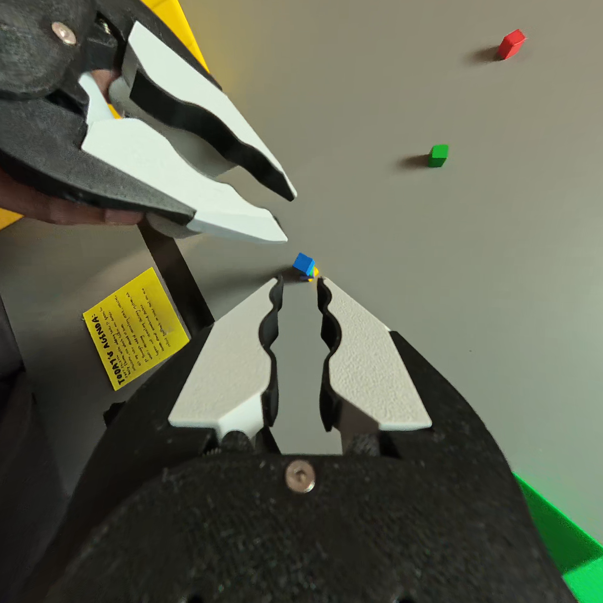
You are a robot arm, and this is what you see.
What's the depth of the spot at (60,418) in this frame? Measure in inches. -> 8.6
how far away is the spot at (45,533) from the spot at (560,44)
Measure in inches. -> 20.1
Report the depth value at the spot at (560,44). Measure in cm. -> 18.4
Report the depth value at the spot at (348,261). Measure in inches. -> 7.6
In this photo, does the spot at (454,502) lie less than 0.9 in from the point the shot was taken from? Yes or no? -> no
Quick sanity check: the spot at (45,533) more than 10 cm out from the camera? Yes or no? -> yes
